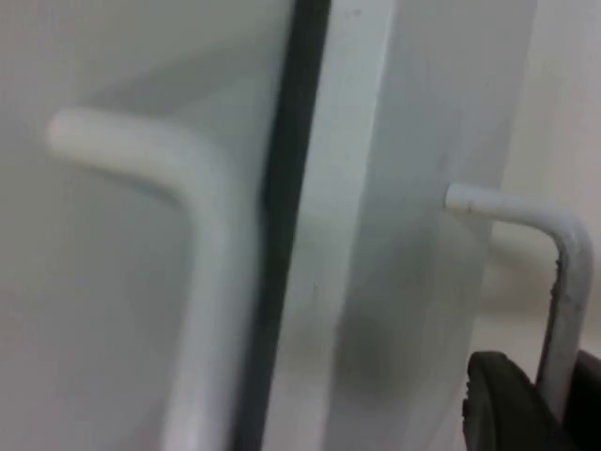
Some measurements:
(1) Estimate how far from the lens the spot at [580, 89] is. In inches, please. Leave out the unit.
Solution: 6.2
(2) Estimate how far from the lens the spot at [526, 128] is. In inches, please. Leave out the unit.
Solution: 6.5
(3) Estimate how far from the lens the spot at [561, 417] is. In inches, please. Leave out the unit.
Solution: 4.3
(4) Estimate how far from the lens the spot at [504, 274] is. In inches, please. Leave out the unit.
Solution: 6.6
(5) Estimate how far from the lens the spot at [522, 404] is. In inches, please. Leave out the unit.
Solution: 3.7
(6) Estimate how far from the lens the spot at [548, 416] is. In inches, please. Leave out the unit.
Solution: 3.6
